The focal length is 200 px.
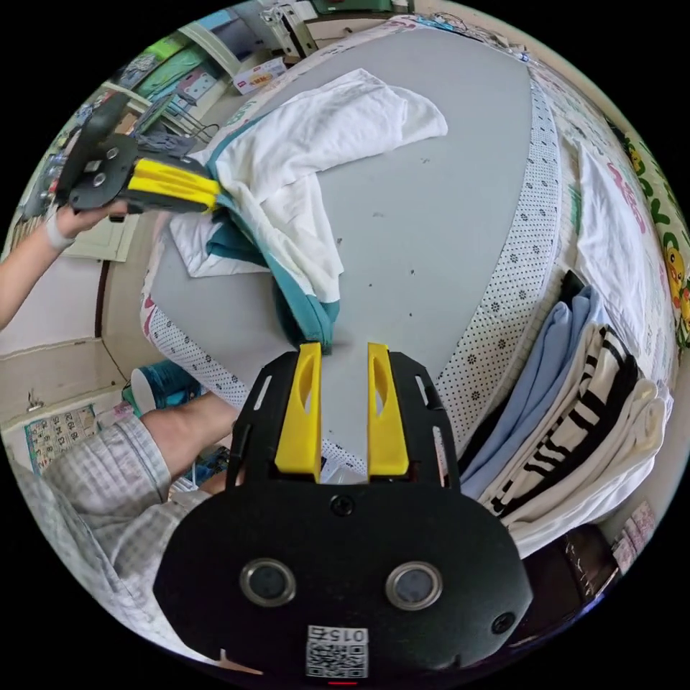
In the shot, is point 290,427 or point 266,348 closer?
point 290,427

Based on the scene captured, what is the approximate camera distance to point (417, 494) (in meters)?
0.05

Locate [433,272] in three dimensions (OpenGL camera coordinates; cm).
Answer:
(9.7, 8.8, -20.5)

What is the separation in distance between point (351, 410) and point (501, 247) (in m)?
0.28

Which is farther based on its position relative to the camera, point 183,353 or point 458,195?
point 183,353

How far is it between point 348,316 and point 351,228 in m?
0.10

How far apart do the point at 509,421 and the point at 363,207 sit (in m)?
0.33

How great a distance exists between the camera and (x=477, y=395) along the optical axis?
21.9 cm

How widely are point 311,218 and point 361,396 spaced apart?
216 millimetres

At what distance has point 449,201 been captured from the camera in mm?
188

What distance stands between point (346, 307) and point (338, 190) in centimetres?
15.1

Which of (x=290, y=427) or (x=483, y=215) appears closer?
(x=290, y=427)

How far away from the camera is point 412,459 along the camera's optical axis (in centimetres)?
6.0

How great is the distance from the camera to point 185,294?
0.829ft

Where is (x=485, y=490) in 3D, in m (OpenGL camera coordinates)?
(0.184, -0.186, -0.193)

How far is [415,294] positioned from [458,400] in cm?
13.9

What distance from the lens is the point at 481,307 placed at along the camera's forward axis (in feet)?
0.67

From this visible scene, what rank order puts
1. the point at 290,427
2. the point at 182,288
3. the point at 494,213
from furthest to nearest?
the point at 182,288, the point at 494,213, the point at 290,427

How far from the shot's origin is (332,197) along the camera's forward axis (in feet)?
0.68

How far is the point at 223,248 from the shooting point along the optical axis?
0.22 meters

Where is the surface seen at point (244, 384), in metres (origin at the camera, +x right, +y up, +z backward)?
(-0.145, -0.048, -0.259)

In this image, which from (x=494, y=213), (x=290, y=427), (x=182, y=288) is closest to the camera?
(x=290, y=427)

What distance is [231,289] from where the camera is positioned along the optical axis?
239 millimetres
